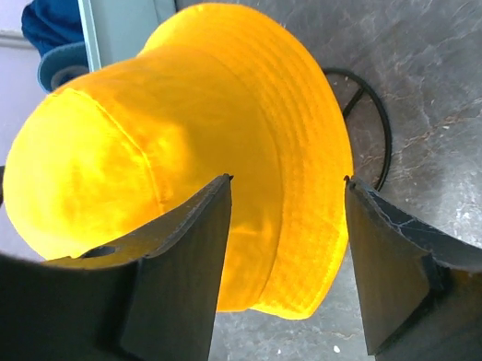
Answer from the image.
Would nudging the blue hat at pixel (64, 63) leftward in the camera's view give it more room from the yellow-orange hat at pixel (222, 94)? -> yes
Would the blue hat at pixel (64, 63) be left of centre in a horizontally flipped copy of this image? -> no
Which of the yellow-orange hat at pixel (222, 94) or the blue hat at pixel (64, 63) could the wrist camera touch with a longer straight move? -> the blue hat
